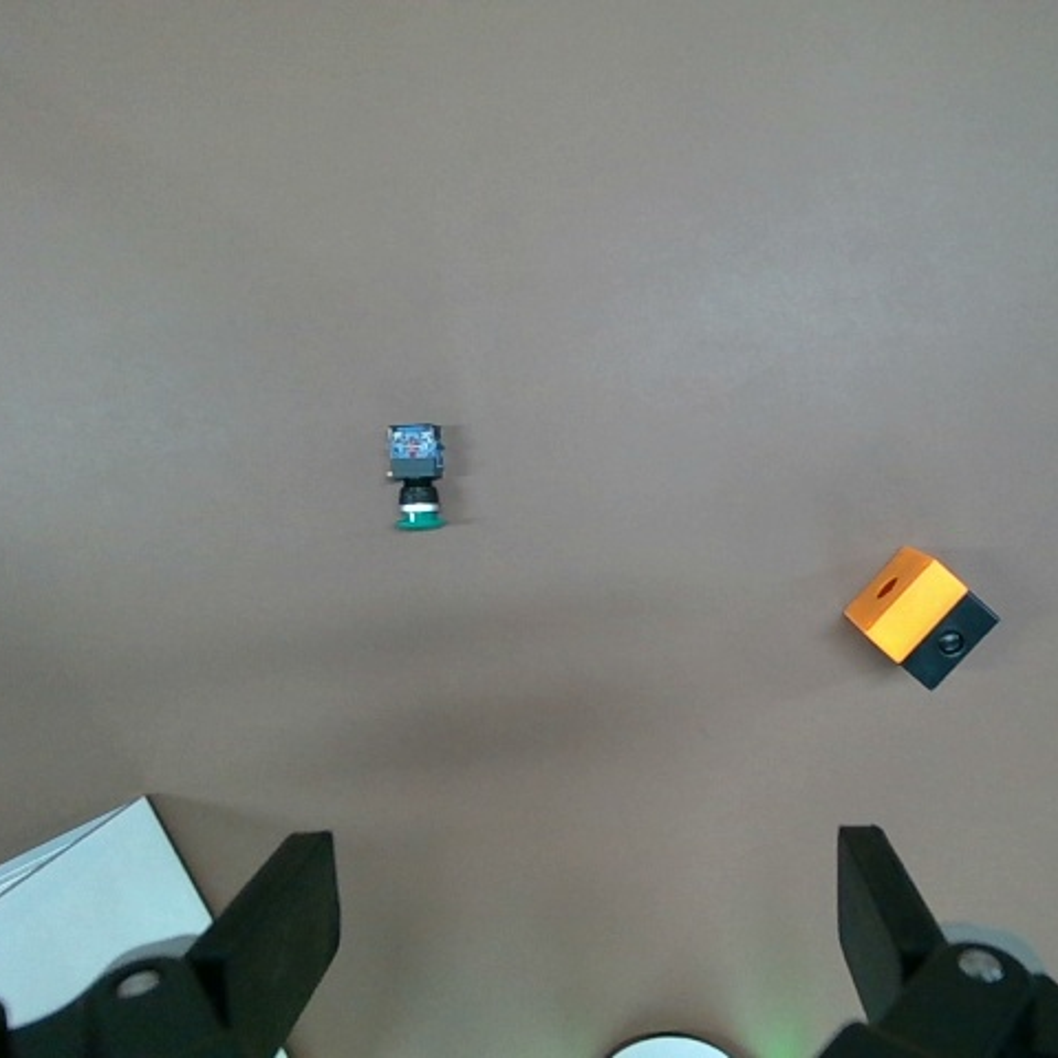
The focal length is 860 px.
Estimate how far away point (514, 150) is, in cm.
63.4
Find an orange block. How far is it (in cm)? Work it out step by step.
Location: (915, 589)
Endpoints: (870, 640), (941, 564)
Apparent size = √((941 - 870)² + (640 - 564)²) = 104 px
Real size ≈ 7.2 cm
Distance from the camera = focal length · real size / apparent size = 860 · 7.2 / 104 = 59.5 cm
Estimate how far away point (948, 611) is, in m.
0.594
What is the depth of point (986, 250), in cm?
63.7
